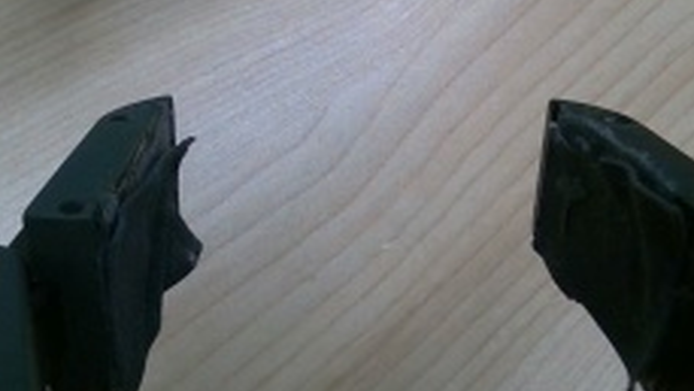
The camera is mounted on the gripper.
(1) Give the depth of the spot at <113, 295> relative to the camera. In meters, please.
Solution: Roughly 0.073 meters from the viewpoint.
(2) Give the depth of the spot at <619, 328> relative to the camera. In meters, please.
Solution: Roughly 0.090 meters from the viewpoint.
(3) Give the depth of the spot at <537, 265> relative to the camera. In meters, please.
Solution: Roughly 0.168 meters from the viewpoint.
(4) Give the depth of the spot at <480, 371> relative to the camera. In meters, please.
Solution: Roughly 0.158 meters from the viewpoint.
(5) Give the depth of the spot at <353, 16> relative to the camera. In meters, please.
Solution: Roughly 0.172 meters from the viewpoint.
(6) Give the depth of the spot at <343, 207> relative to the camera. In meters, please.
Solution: Roughly 0.159 meters from the viewpoint.
